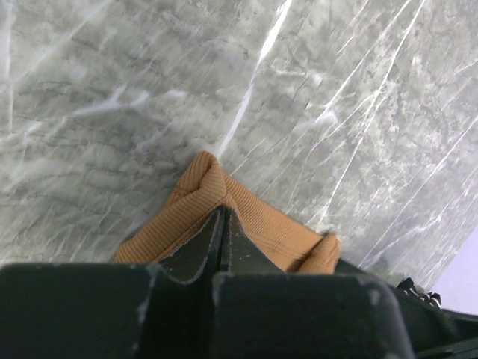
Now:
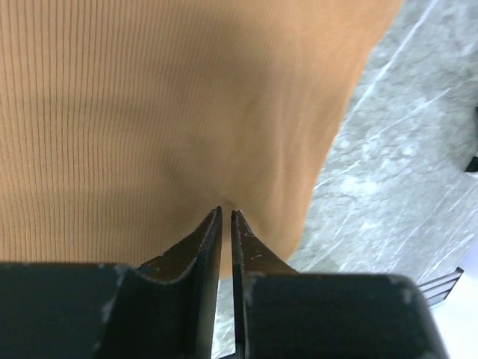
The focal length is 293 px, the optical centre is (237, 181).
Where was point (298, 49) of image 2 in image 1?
out of view
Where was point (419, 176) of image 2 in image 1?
out of view
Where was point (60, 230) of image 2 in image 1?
out of view
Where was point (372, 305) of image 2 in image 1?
on the gripper
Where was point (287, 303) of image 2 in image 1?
on the gripper
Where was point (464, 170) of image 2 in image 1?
out of view
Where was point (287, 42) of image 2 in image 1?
out of view
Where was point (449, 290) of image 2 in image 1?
out of view
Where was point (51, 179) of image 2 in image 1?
out of view
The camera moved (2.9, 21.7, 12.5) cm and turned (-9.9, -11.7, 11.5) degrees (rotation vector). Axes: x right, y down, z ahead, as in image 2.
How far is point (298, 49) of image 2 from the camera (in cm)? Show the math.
Same point in image 1: out of view, so can't triangulate
Depth ≈ 13.8 cm
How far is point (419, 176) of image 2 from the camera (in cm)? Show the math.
Same point in image 1: out of view, so can't triangulate
Depth ≈ 28.5 cm
